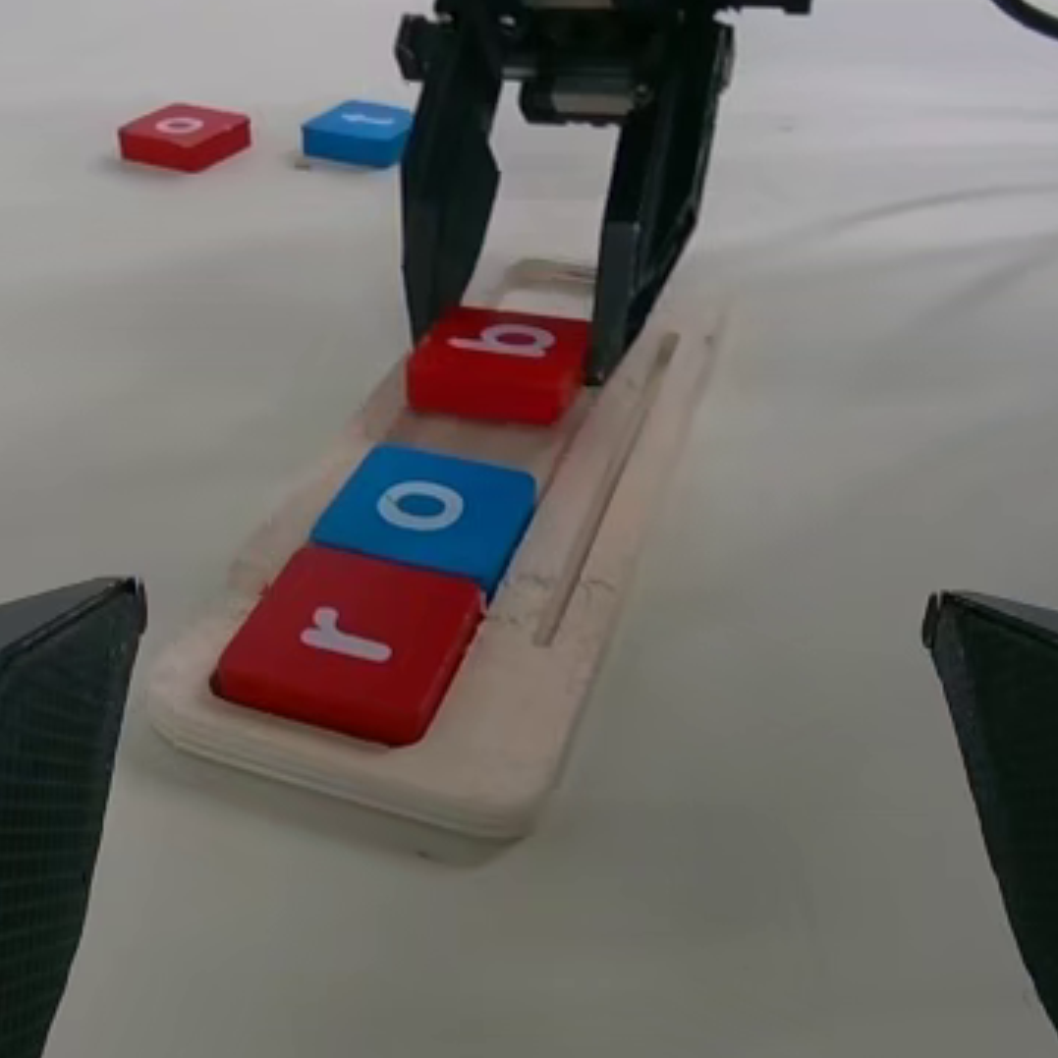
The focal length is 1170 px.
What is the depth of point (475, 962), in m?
0.147
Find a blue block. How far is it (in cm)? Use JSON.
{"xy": [452, 517], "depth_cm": 20.8}
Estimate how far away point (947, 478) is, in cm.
23.7
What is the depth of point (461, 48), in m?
0.241
